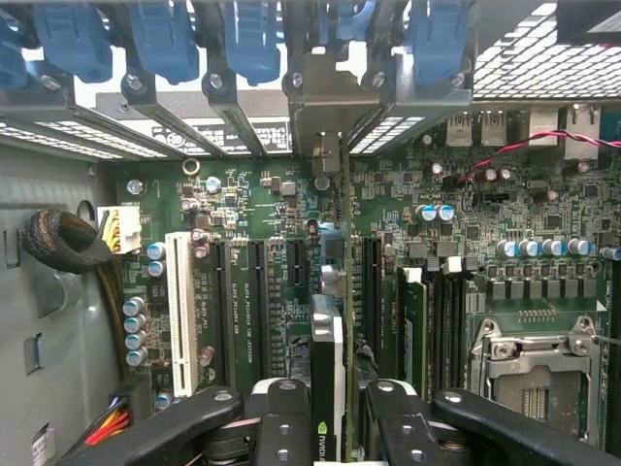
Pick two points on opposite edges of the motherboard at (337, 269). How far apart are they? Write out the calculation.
Physical size ~ 26.8 cm
Edge pixels: (136, 253), (613, 293)
Size in the image = sqrt((613 - 136)**2 + (293 - 253)**2) = 479 px
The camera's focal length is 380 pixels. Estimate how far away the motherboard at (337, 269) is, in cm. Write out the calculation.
Depth = focal length * physical size / size in the image = 380 * 26.8 / 479 = 21.3 cm
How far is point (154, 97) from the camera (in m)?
0.097
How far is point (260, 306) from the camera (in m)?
0.208
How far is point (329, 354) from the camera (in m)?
0.134
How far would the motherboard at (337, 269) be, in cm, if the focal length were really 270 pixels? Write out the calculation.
Depth = focal length * physical size / size in the image = 270 * 26.8 / 479 = 15.1 cm
